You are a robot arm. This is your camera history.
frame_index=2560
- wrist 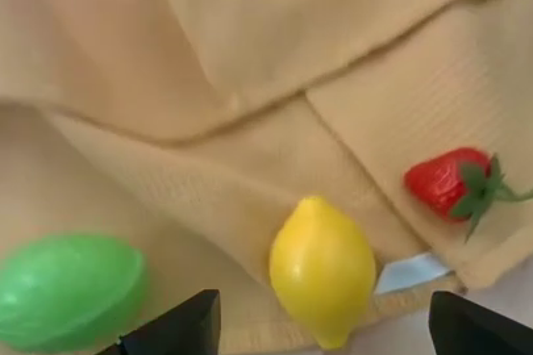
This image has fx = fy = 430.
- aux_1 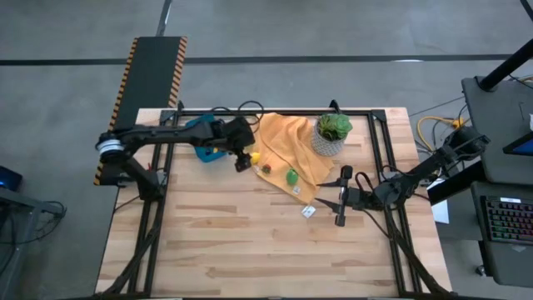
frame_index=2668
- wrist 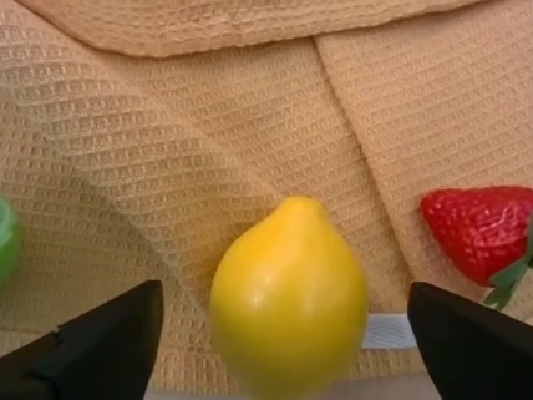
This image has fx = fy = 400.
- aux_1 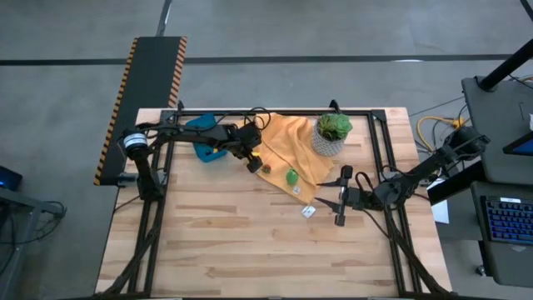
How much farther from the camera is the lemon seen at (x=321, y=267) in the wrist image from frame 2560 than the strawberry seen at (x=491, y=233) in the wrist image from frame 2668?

1.9 inches

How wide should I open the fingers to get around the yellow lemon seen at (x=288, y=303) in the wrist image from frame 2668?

Approx. 1.8 inches

